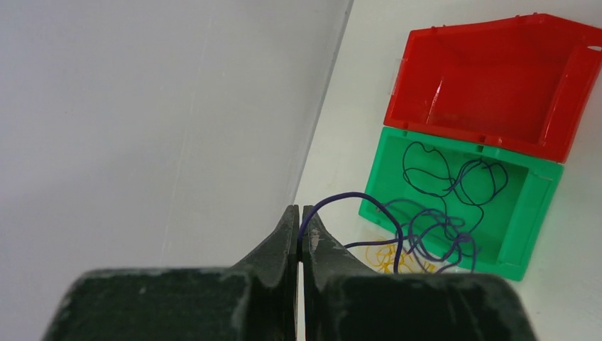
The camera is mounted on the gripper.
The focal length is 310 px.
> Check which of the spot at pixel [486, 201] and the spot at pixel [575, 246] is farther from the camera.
The spot at pixel [486, 201]
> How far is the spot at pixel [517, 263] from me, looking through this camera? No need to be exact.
297 mm
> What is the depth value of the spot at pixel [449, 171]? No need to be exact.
391 mm
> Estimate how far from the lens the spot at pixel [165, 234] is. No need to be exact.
539 mm
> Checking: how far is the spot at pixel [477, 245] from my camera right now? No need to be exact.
352 mm
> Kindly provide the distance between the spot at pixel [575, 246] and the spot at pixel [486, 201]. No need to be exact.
87 mm
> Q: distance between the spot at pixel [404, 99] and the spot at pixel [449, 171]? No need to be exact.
109 mm
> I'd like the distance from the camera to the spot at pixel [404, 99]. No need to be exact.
387 mm
